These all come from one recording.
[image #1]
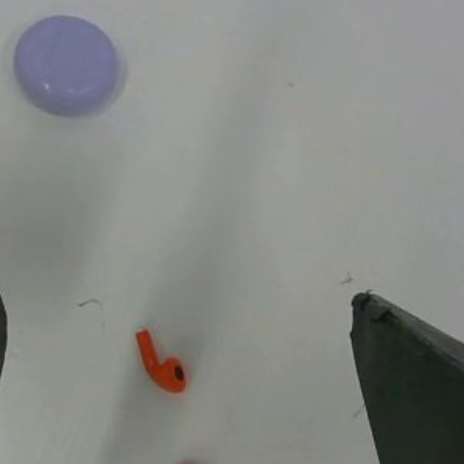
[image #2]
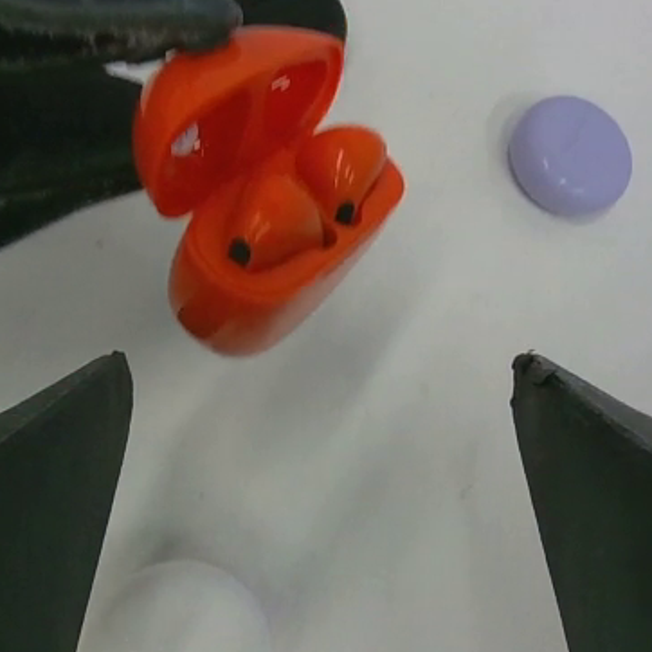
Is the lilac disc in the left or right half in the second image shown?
right
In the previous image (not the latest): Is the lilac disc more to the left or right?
left
